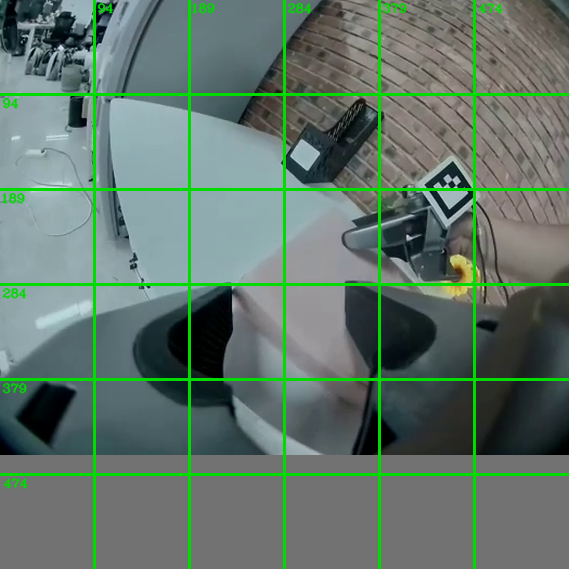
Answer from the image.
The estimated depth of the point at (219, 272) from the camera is 0.134 metres.
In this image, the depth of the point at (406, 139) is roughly 0.424 metres.
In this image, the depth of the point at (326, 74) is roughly 0.463 metres.
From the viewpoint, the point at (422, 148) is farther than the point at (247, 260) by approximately 0.246 metres.
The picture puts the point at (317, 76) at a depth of 0.483 metres.
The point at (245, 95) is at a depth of 0.550 metres.
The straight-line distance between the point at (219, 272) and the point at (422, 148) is 0.652 metres.
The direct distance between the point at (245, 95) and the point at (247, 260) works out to 0.715 metres.
